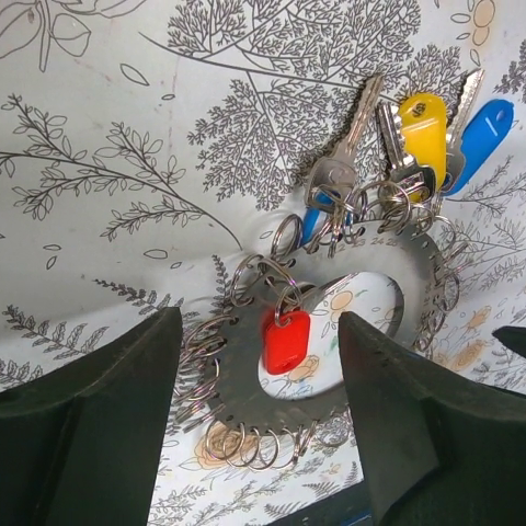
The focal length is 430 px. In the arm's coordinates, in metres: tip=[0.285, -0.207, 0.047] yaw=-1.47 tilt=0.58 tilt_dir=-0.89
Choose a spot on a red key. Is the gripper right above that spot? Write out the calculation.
Red key: at (286, 342)
Spot straight below the gripper: (223, 276)
Offset right in the image ≈ 0.027 m
Offset up in the image ≈ -0.041 m
Image right, in the arm's axes = (cos(yaw), sin(yaw)) = (cos(-1.47), sin(-1.47)) = (0.101, -0.995)
Image up, in the arm's axes = (-sin(yaw), cos(yaw)) = (0.995, 0.101)
Move = offset right × image right + offset up × image up = 0.027 × (0.101, -0.995) + (-0.041) × (0.995, 0.101) = (-0.038, -0.031) m
New position = tip + move = (0.285, -0.207) + (-0.038, -0.031) = (0.247, -0.238) m
Length of the move = √((-0.038)² + (-0.031)²) = 0.049 m
Lined up (within 0.02 m)? 0.049 ≥ 0.02, so no
